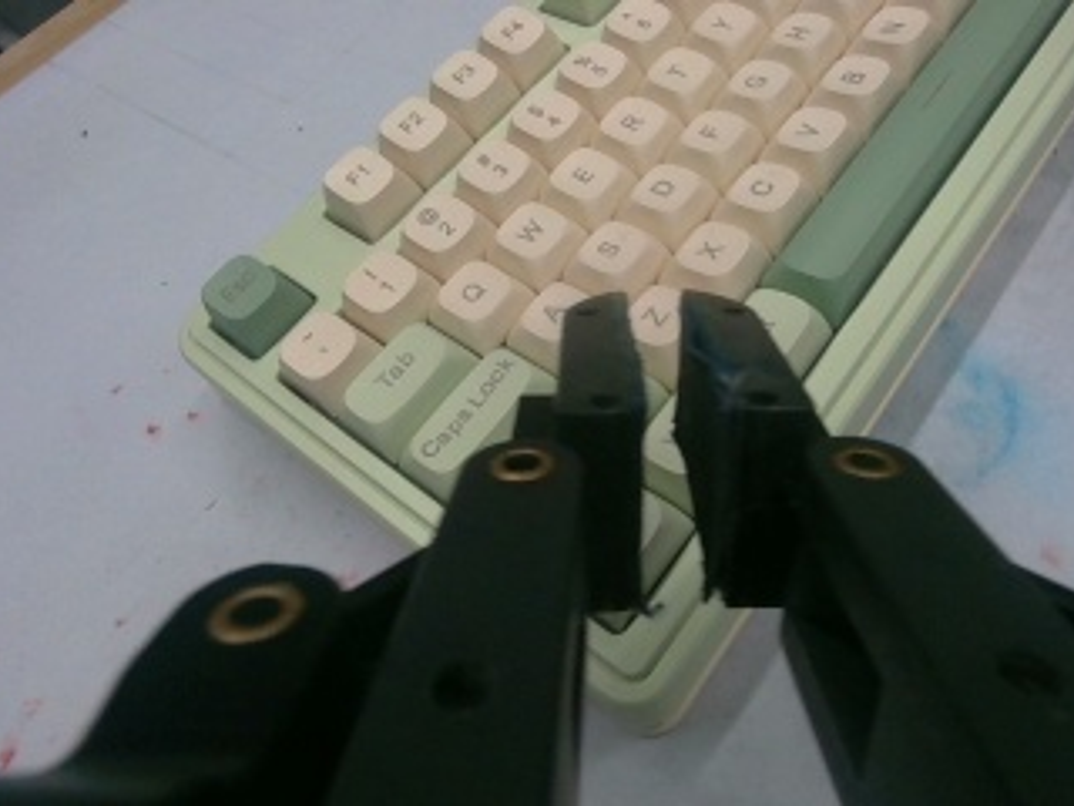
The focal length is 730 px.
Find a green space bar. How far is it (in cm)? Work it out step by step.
Location: (830, 263)
Edges: (885, 121), (951, 169)
Size in pixels = sqrt((951 - 885)^2 + (169 - 121)^2) = 82 px
Physical size ≈ 1.7 cm
Distance = focal length * physical size / size in pixels = 730 * 1.7 / 82 = 15.1 cm
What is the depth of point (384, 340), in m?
0.157
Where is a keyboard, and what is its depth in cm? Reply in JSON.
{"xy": [770, 152], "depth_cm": 16.0}
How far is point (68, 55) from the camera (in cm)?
32.5
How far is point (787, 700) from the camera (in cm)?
13.0
